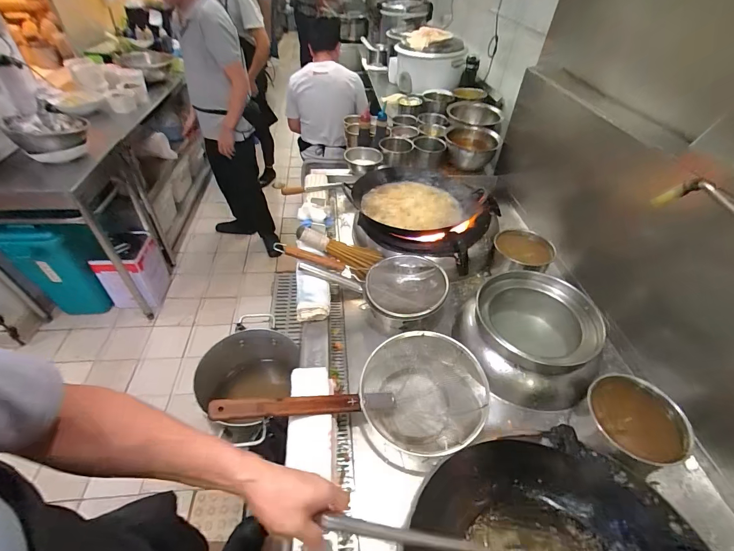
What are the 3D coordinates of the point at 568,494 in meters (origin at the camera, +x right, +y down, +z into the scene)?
(0.366, 0.398, 0.634)

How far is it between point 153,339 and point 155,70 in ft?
5.161

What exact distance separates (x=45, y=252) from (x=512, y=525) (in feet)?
6.400

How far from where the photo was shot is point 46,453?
1.236 feet

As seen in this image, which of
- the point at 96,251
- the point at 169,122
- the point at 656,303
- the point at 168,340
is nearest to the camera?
the point at 656,303

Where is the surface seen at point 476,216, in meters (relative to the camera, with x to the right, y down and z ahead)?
(0.359, -0.194, 1.142)

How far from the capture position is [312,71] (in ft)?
6.315

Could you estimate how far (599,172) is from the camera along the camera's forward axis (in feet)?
3.986

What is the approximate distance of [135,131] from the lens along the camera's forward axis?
79.93 inches

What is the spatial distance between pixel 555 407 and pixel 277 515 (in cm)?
73.7

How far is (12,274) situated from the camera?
5.054ft

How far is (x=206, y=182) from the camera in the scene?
8.554 ft

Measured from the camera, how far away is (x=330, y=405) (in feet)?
2.543

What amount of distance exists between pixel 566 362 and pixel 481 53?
68.49 inches

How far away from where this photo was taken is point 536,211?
1518 millimetres

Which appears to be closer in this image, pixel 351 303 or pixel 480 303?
pixel 480 303

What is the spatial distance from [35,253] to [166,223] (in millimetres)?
931

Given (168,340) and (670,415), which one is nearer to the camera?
(670,415)

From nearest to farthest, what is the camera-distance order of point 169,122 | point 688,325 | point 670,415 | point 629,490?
point 629,490
point 670,415
point 688,325
point 169,122

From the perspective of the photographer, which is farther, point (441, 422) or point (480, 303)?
point (480, 303)

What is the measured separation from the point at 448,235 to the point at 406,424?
0.627 metres

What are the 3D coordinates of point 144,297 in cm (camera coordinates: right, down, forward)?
(-115.5, 11.3, 181.1)

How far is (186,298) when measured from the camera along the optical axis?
6.424 ft
